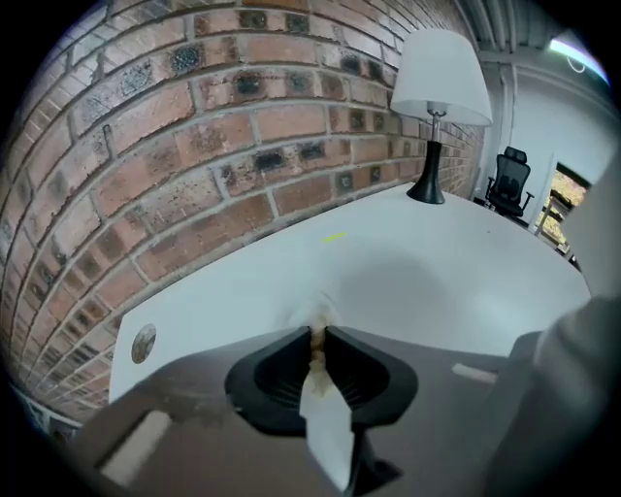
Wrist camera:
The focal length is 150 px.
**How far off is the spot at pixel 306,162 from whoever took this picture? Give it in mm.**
~219 millimetres

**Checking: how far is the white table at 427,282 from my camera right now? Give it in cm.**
~13.2 centimetres

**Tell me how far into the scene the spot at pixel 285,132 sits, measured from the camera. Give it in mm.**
~177 millimetres

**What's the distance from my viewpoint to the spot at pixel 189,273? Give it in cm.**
~19.6 centimetres

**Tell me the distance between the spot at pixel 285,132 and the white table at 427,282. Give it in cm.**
~27.0 centimetres

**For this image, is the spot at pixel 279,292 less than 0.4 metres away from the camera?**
yes

